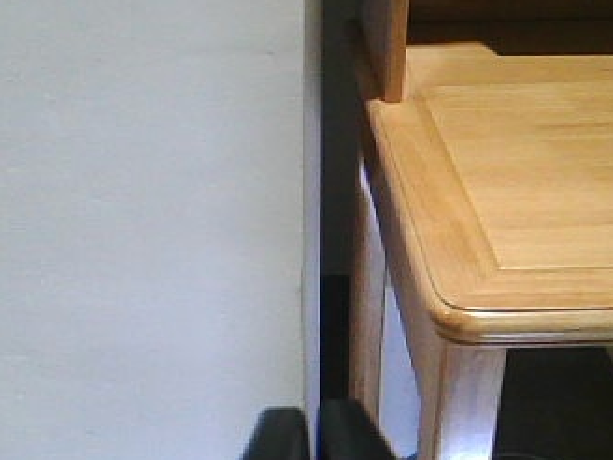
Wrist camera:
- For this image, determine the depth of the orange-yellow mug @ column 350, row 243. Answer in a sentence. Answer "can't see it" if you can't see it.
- can't see it
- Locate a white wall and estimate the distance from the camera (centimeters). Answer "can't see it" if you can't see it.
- column 10, row 201, 75.9 cm
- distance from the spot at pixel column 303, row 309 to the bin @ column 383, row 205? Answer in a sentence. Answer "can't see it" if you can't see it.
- can't see it
